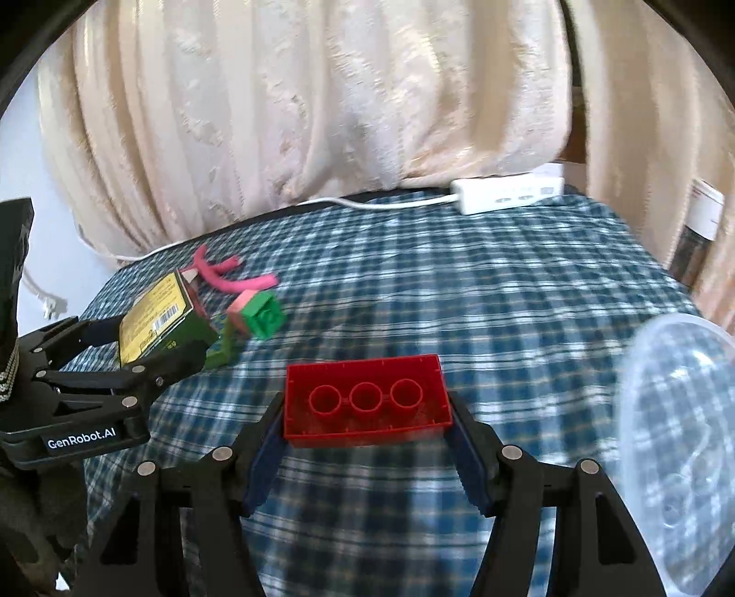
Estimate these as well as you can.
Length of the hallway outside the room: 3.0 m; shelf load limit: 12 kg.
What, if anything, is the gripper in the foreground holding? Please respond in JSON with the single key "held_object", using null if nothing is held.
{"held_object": "red toy brick"}
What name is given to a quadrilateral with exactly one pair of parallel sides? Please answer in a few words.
A trapezium, or trapezoid.
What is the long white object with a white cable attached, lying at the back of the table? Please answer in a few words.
A power strip.
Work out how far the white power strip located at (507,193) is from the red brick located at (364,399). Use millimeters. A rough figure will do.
363
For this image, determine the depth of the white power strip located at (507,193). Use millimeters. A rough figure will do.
331
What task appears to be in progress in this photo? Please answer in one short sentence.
A gripper is picking up or moving a red toy brick above a cloth-covered table.
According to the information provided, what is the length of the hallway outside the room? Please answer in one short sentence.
The hallway outside the room is 3.0 m long.
